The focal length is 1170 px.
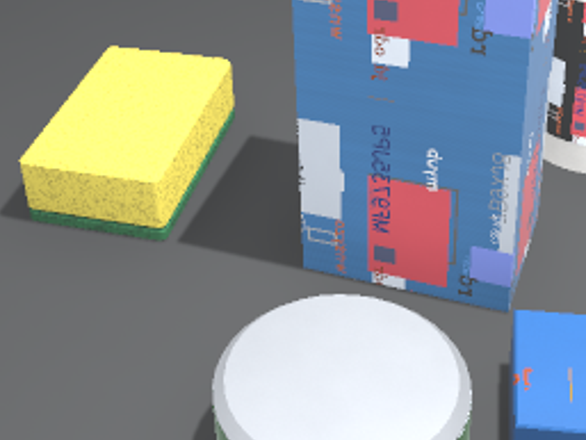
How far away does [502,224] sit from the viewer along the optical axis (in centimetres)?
43.7

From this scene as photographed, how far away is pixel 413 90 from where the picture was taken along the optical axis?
41.4 centimetres

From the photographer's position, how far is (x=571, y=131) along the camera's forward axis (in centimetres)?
52.0

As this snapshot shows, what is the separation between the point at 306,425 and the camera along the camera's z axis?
14.82 inches

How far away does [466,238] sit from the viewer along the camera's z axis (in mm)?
447

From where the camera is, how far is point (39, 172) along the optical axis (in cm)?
49.7

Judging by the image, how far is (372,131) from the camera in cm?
43.1

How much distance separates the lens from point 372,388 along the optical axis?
38.7 centimetres

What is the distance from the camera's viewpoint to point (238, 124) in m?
0.57
